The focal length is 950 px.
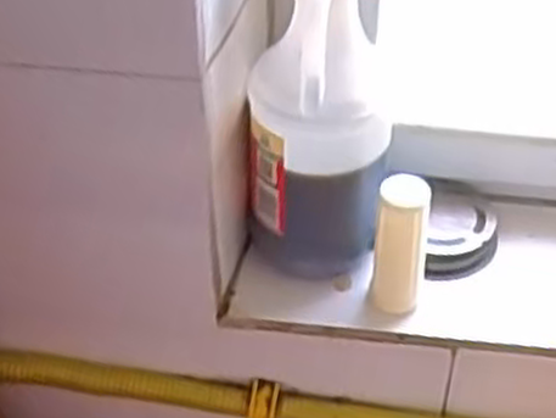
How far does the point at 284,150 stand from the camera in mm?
541

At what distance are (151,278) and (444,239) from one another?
0.204 m

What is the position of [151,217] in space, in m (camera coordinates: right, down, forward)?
(-0.086, 0.006, 0.653)

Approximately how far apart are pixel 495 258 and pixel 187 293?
21.6 centimetres

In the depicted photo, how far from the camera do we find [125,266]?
0.655 meters

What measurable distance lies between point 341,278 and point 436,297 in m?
0.062

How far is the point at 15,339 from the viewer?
62.8cm

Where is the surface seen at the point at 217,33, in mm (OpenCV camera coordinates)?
(-31, -91, 495)

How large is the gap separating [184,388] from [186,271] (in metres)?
0.087

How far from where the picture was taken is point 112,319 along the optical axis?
2.167ft

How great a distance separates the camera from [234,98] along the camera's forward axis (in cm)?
54.6

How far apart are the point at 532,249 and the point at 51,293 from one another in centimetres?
32.2

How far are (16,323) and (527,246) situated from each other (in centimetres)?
34.2

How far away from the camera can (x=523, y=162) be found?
25.04 inches

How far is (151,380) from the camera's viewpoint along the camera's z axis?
61.7 centimetres

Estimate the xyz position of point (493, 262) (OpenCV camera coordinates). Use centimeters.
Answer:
(14.3, 3.5, 62.2)

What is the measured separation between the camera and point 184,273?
67.3 cm

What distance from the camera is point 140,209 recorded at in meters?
0.646
